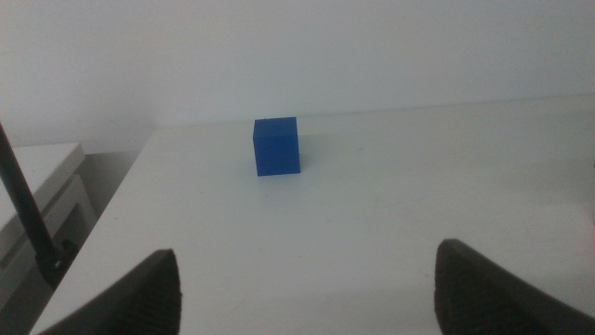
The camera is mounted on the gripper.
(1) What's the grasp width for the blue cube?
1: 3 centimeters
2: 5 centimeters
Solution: 2
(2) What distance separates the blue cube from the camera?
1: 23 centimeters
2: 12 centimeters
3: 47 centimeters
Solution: 3
